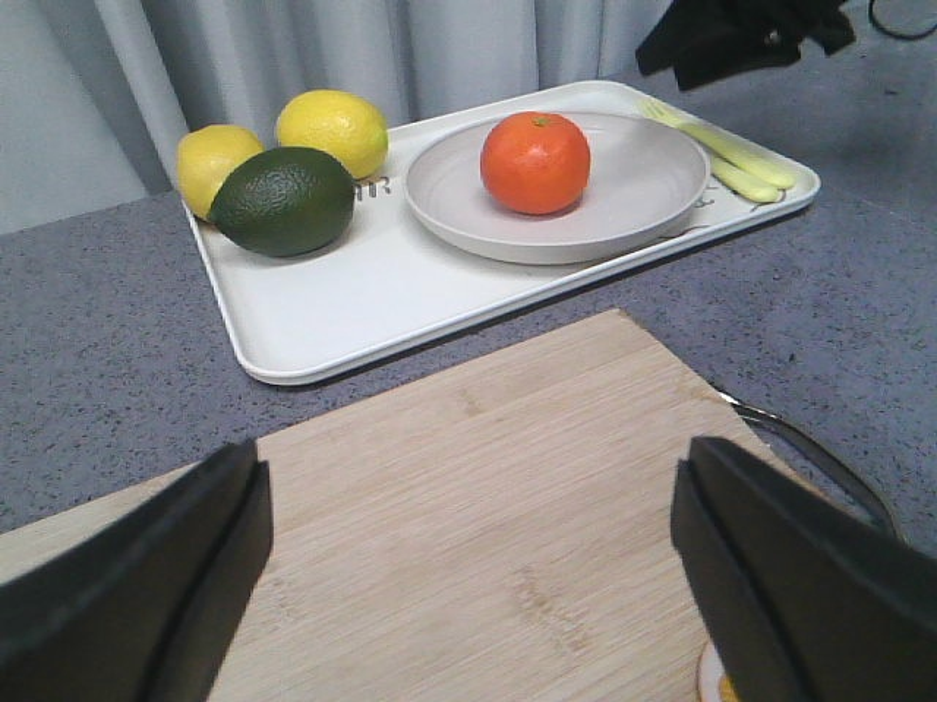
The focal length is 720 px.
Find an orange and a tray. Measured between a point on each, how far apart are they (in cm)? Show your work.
Orange: pixel (535, 152), depth ≈ 43.5 cm
Tray: pixel (311, 318), depth ≈ 40.4 cm
Difference in the image plane ≈ 16.3 cm
Depth difference = 43.5 − 40.4 = 3.1 cm
Straight-line distance = √(difference in the image plane² + depth difference²) = √(16.3² + 3.1²) = 16.6 cm
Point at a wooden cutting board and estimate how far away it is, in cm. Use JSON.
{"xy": [473, 549], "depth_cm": 25.9}
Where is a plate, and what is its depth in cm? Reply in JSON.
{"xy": [649, 176], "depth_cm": 50.9}
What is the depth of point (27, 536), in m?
0.28
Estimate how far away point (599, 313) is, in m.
0.36
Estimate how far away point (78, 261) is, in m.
0.48
